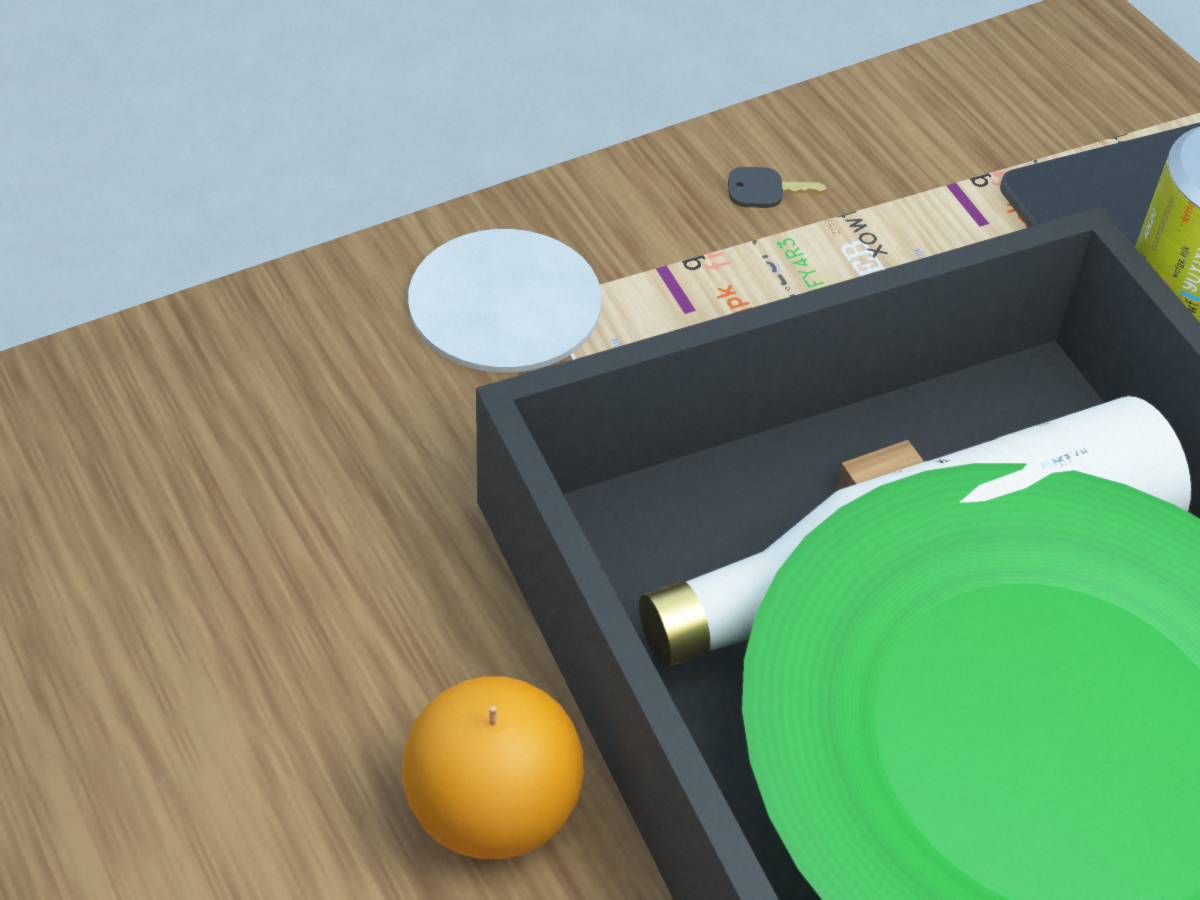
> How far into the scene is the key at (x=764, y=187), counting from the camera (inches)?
37.1 inches
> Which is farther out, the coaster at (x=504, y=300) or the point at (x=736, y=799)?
the coaster at (x=504, y=300)
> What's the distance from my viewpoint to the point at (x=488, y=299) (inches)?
34.7 inches
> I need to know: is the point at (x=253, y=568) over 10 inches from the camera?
yes
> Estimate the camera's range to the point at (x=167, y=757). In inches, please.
28.4 inches
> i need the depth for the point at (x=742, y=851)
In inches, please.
24.5 inches
